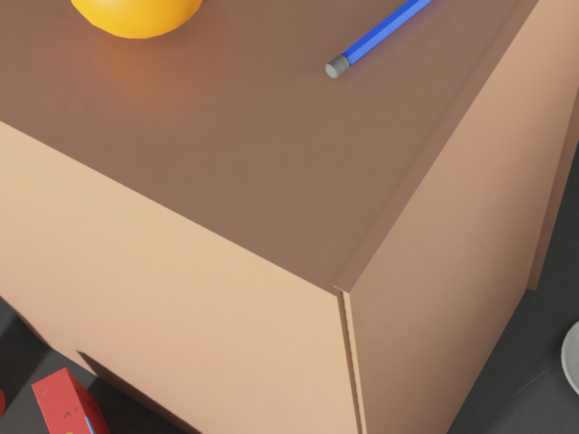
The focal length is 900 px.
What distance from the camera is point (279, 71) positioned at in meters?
0.426

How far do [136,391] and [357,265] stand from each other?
0.568m

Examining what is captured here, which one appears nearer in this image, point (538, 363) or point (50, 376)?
point (50, 376)

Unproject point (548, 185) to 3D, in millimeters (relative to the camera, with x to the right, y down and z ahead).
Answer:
(217, -26, 750)

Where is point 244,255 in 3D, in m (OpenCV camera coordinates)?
(-0.020, 0.017, 0.386)

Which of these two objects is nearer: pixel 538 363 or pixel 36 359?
pixel 538 363

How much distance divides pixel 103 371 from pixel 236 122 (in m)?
0.551

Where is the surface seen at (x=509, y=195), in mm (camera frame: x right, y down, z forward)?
(147, -14, 598)

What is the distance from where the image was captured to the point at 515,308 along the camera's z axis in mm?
942

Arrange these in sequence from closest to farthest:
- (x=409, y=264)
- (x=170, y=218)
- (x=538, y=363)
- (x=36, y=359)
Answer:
(x=170, y=218), (x=409, y=264), (x=538, y=363), (x=36, y=359)

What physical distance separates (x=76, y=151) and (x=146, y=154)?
34 mm

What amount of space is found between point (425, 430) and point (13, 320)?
19.68 inches

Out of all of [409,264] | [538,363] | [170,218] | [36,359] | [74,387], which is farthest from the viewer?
[36,359]

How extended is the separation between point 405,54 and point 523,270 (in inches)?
18.92

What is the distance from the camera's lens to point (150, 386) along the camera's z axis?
0.813m

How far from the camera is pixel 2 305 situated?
1.014 meters

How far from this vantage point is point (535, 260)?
2.927 feet

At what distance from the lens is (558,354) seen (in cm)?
91.2

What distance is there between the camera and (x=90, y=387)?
37.45 inches

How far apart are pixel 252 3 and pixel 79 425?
51.0cm

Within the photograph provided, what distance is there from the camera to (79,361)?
941 mm

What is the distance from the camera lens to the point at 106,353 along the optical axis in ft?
2.637
